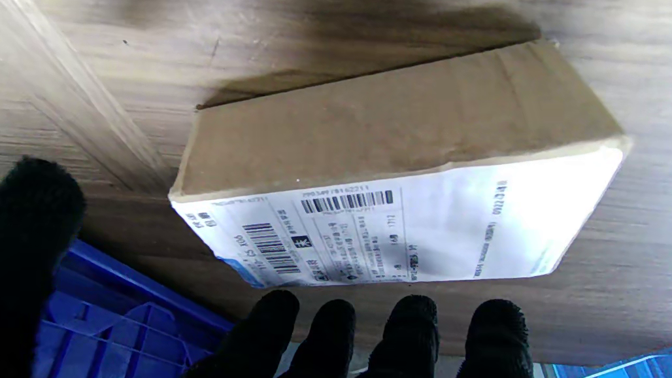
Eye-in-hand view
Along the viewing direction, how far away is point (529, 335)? 378 mm.
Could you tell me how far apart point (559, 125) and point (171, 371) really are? 272 mm.
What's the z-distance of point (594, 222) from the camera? 207 mm.
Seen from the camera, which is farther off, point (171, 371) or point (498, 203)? Point (171, 371).
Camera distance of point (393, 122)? 113 mm.
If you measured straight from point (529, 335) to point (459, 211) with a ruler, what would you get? 335 mm.
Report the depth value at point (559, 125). 100 mm.
